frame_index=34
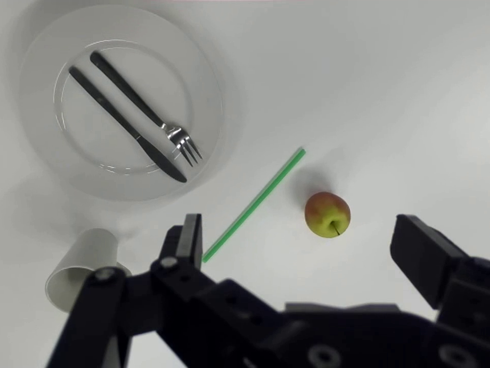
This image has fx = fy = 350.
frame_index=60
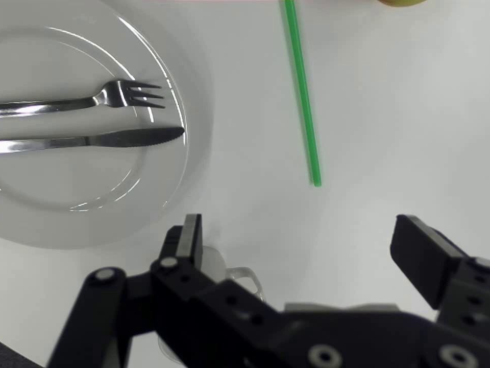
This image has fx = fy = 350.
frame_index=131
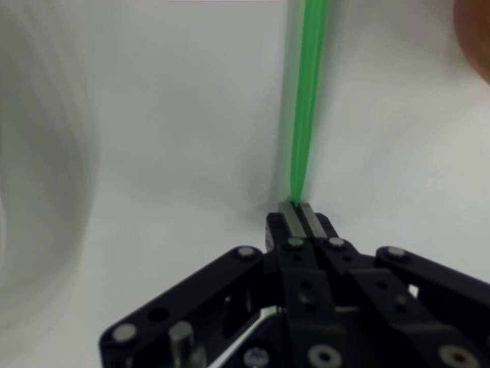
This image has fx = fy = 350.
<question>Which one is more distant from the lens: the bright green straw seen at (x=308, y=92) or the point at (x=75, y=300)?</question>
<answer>the point at (x=75, y=300)</answer>
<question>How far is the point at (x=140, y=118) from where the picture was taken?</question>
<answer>6.0 inches</answer>
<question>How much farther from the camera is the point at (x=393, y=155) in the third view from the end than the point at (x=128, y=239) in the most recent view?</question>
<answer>15.0 inches</answer>
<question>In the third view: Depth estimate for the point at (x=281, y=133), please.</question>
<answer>6.1 inches</answer>
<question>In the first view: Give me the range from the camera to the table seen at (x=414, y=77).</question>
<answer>19.9 inches</answer>
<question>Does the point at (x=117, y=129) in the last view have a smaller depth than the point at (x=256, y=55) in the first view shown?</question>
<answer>yep</answer>
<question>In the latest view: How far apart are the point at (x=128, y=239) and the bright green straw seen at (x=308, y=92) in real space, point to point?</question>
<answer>4.4 inches</answer>
